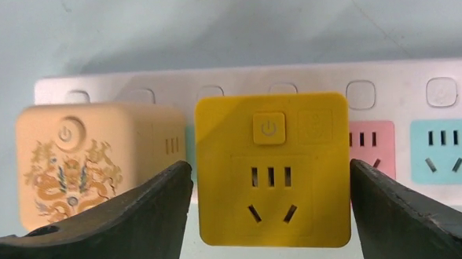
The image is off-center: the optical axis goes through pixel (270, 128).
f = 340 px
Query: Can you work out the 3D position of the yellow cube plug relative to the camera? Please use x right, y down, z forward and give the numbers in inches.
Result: 0.0, 0.1, 5.0
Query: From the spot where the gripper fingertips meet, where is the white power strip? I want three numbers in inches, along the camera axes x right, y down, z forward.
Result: 3.7, -1.2, 1.0
